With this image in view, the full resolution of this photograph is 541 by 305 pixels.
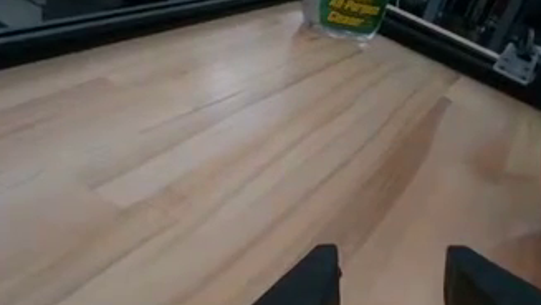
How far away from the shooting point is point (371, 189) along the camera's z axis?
39.6cm

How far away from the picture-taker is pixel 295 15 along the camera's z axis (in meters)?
0.712

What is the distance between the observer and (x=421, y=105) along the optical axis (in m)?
0.568

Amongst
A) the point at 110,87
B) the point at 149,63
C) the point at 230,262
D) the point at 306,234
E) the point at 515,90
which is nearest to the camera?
the point at 230,262

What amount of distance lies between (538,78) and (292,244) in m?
0.493

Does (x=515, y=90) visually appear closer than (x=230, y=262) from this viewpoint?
No

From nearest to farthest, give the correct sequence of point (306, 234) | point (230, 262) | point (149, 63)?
point (230, 262), point (306, 234), point (149, 63)

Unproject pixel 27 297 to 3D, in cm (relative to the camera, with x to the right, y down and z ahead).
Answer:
(-10.5, 6.4, 25.1)

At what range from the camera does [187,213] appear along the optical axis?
0.324 m

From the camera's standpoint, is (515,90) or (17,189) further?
(515,90)

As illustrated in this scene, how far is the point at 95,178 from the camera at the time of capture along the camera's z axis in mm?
332

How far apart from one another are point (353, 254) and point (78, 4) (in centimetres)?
38.9

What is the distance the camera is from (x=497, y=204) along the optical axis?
42.3 centimetres

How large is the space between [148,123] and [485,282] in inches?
13.37

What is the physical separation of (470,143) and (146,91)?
306 mm

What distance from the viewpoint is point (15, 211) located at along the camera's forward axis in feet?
0.966

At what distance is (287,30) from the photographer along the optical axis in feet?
2.157

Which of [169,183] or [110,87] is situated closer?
[169,183]

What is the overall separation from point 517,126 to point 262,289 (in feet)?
1.435

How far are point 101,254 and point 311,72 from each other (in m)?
0.338

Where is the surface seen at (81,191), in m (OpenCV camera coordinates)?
(-0.104, 0.022, 0.319)

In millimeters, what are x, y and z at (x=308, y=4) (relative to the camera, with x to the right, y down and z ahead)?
(49, -179, 659)

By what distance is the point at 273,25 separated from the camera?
2.151 ft
